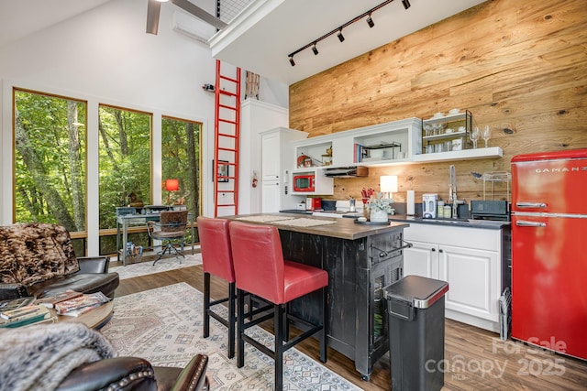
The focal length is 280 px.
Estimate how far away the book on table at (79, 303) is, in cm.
169.3
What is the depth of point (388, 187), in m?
3.602
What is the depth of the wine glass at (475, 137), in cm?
300.4
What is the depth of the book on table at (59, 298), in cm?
176.4
